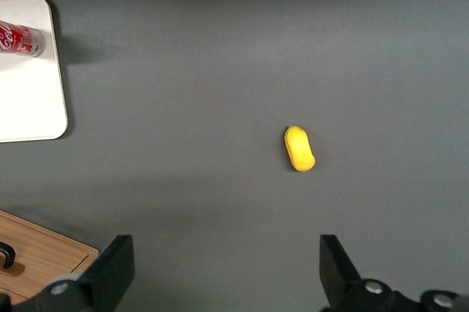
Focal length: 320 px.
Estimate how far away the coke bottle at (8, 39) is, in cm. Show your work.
Real size ≈ 4.9 cm
Edge pixels: (7, 53), (11, 23)
Size in pixels = √((11 - 7)² + (53 - 23)²) = 30 px
Distance = focal length × real size / size in pixels = 320 × 4.9 / 30 = 52.3 cm
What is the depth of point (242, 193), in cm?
63.3
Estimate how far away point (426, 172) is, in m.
0.63
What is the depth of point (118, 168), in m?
0.62
